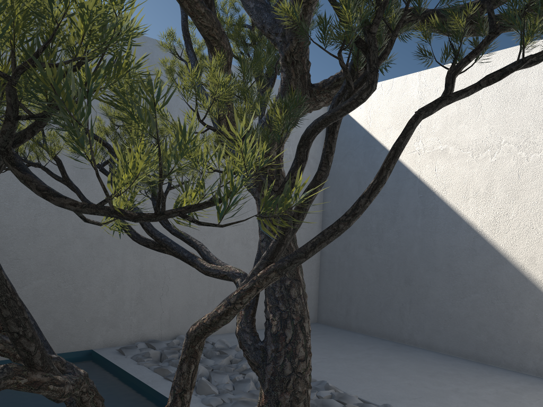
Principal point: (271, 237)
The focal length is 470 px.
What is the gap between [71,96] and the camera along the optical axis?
28 centimetres

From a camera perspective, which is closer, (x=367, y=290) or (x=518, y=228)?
(x=518, y=228)

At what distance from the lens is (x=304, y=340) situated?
4.55 ft

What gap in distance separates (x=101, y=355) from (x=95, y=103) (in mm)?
2082

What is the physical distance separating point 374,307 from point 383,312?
5.1 inches

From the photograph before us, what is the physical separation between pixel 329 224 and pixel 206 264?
4.08m

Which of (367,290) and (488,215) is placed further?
(367,290)

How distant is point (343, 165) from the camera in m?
5.45

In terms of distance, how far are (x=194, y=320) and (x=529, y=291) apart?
2.99 m

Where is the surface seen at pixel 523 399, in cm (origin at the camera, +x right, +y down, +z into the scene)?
(173, 111, 322)

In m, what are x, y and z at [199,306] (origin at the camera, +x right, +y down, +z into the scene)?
(-0.71, 0.68, 4.63)

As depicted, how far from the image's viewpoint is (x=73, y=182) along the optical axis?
382cm

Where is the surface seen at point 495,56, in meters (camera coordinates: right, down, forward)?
(1.98, -1.59, 4.14)

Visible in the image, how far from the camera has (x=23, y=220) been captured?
3595 mm

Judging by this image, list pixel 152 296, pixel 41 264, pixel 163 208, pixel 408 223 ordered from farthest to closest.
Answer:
pixel 408 223 > pixel 152 296 > pixel 41 264 > pixel 163 208

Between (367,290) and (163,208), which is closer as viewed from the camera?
(163,208)

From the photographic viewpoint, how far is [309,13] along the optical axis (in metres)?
1.24

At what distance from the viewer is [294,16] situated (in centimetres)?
75

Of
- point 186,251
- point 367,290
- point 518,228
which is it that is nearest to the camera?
point 186,251

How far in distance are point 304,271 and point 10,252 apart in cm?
309

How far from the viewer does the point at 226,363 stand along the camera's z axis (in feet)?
12.2

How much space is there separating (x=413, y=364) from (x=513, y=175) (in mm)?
1813

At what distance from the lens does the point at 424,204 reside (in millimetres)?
4625
